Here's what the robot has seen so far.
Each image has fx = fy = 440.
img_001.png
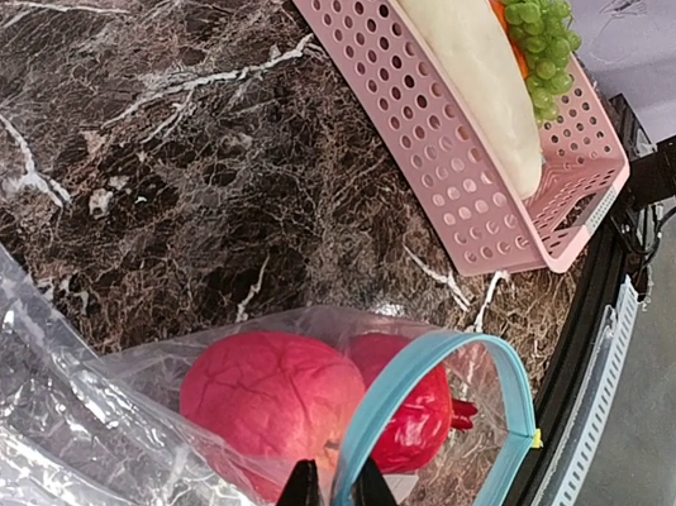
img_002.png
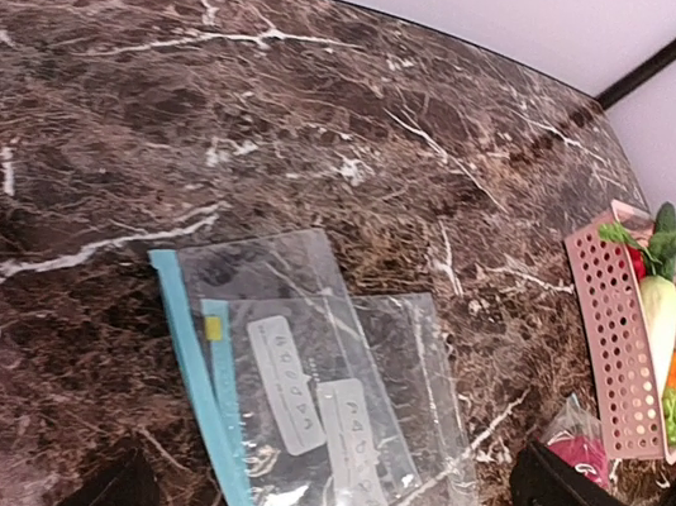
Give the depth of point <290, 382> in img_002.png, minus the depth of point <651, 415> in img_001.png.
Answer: -6.5 inches
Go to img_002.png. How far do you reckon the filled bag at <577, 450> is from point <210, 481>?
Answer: 11.3 inches
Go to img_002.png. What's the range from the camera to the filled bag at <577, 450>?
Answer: 11.8 inches
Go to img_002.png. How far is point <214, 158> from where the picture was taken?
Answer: 11.9 inches
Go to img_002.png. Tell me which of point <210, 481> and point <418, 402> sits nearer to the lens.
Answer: point <210, 481>
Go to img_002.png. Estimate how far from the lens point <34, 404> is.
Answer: 7.5 inches
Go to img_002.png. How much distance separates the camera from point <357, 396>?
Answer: 11.1 inches
